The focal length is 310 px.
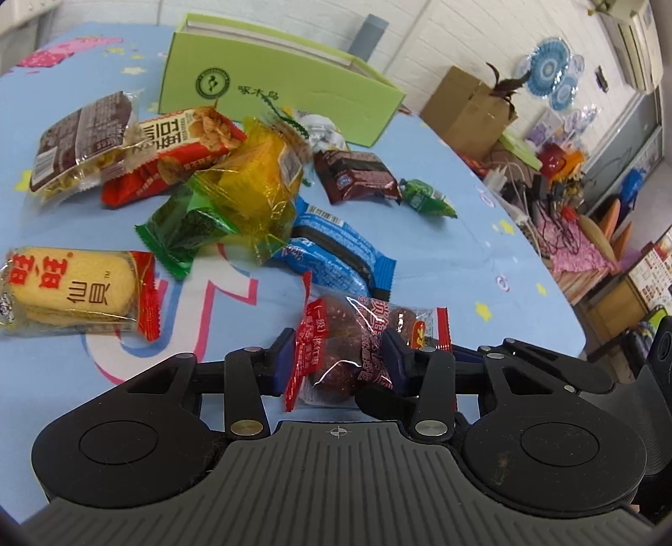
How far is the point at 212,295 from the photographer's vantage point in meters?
0.170

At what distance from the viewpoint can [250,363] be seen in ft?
0.300

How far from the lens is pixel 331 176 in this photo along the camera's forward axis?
0.293 meters

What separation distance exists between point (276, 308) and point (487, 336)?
0.196 metres

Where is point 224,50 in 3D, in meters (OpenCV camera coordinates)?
(-0.114, -0.204, 0.233)

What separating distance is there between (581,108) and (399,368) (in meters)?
1.934

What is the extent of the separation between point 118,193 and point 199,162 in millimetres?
62

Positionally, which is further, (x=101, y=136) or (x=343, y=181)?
(x=343, y=181)

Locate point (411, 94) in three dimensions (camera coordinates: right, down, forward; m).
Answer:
(0.230, -0.566, 0.923)

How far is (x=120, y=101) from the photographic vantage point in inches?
6.43

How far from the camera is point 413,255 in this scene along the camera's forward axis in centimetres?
28.9

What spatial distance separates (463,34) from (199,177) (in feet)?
3.413

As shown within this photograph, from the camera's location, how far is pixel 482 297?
11.87 inches

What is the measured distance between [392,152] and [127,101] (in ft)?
1.185

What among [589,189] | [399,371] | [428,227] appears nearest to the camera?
[399,371]

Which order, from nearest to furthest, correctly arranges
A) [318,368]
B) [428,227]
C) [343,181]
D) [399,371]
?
1. [399,371]
2. [318,368]
3. [343,181]
4. [428,227]

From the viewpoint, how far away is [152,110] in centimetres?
25.6

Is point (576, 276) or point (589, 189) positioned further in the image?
point (589, 189)

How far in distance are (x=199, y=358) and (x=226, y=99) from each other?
262 mm

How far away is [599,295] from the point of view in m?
2.105

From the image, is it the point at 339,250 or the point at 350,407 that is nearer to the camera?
the point at 350,407

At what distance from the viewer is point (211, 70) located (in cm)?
24.5

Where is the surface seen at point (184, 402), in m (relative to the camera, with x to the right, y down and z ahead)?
(-0.042, 0.037, 0.069)
